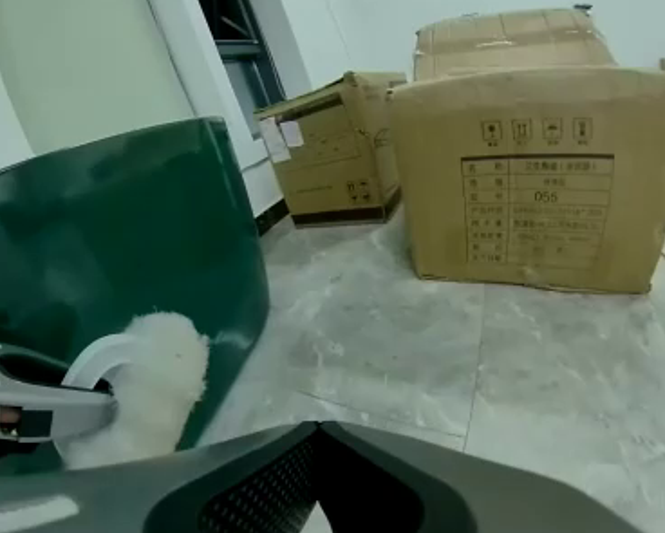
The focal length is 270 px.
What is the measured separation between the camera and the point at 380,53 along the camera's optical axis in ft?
7.586

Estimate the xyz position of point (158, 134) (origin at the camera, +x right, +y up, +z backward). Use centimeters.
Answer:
(-26.2, 20.7, -35.6)

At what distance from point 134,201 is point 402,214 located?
2.966ft

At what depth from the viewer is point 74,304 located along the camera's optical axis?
24.4 centimetres

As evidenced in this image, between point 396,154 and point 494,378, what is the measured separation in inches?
17.78

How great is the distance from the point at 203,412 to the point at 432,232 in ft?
1.997

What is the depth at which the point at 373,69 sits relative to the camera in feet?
7.841

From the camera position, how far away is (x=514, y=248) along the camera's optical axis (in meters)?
0.510

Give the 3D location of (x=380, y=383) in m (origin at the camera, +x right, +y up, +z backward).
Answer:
(0.088, -0.212, -0.465)

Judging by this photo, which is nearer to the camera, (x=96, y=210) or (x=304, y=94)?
(x=96, y=210)

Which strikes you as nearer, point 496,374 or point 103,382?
point 103,382

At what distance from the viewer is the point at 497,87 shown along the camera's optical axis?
37.1 cm

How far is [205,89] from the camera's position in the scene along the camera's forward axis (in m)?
1.053

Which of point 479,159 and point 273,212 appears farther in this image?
point 273,212

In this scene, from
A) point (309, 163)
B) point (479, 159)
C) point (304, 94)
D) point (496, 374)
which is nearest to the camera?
point (496, 374)

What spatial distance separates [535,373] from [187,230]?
2.093 ft

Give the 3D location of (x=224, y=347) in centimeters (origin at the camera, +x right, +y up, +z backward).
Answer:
(-22.5, -16.9, -53.1)

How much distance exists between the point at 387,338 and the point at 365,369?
0.085 metres

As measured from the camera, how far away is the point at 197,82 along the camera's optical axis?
3.406 ft

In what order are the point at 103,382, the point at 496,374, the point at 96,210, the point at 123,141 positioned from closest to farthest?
the point at 103,382
the point at 96,210
the point at 123,141
the point at 496,374

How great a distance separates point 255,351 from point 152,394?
1.568 feet

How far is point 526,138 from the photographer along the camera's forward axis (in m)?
0.388

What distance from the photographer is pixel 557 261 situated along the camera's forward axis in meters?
0.472
